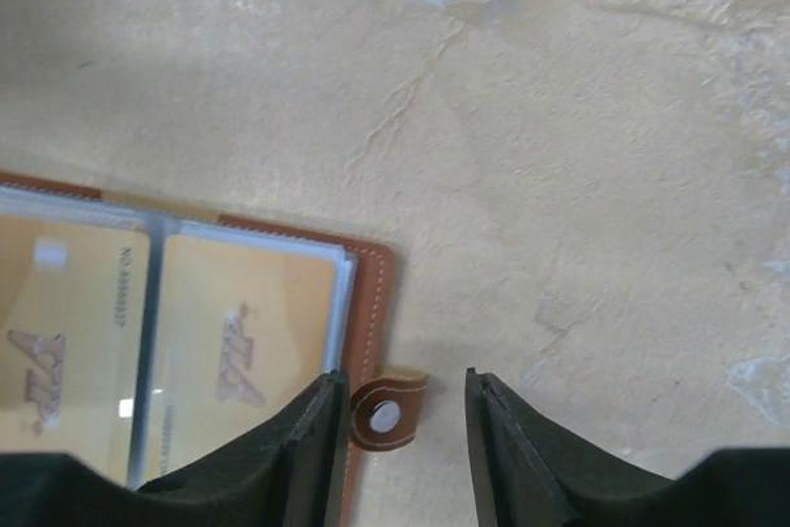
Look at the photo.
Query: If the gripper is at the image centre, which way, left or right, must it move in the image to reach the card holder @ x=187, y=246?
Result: left
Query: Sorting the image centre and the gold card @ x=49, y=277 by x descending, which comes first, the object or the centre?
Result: the centre
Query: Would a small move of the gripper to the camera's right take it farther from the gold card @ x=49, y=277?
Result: yes
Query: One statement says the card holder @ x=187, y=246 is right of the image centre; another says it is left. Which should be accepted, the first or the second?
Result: the second
